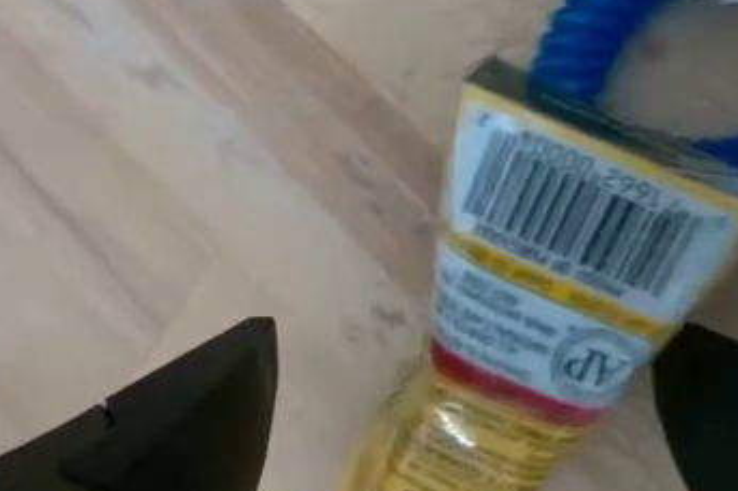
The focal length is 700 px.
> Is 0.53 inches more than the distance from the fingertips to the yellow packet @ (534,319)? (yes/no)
No
